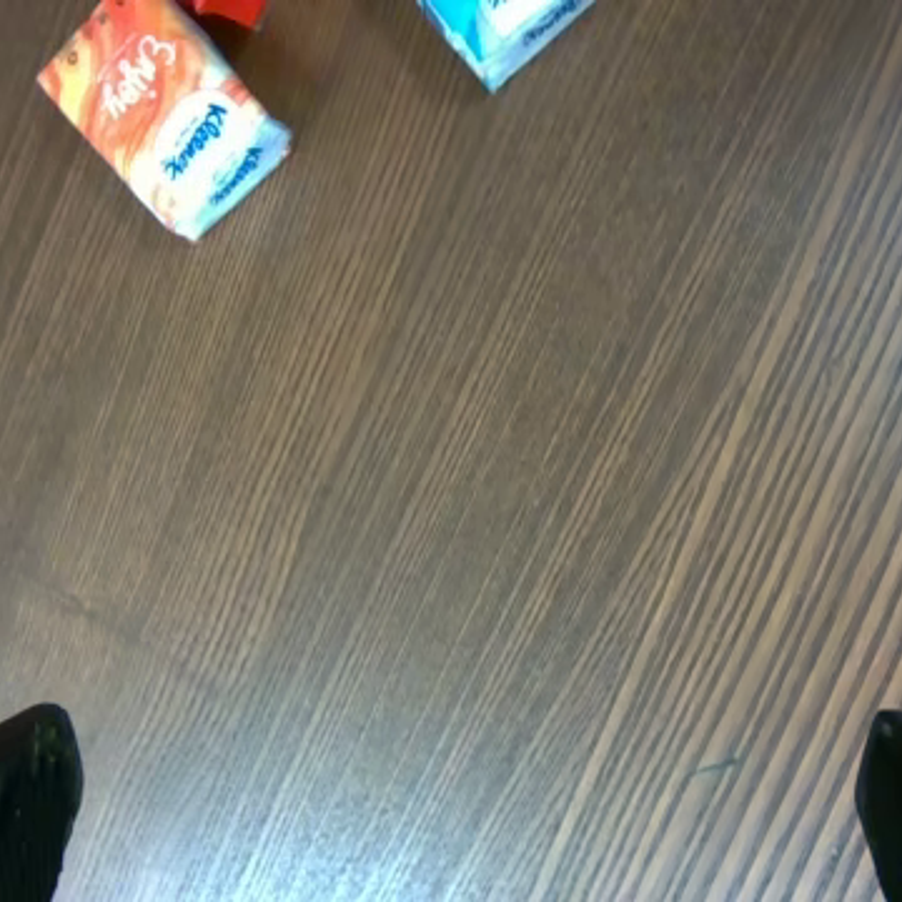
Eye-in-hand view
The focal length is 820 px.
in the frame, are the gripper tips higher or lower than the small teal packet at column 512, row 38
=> Lower.
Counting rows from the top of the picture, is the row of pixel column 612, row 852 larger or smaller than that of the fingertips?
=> Larger.
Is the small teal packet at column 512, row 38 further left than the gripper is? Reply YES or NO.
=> NO.
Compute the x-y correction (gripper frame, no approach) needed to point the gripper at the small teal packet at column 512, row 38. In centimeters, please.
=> Right: 1.2 cm, then up: 8.3 cm.
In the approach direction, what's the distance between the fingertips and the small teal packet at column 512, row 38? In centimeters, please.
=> 20.7 cm.
